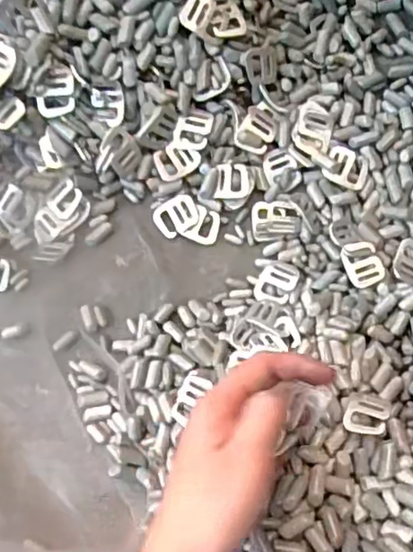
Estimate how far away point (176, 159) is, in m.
0.446
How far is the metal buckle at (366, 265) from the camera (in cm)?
43.0
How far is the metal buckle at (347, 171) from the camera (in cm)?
45.0
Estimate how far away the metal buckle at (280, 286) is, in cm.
43.4
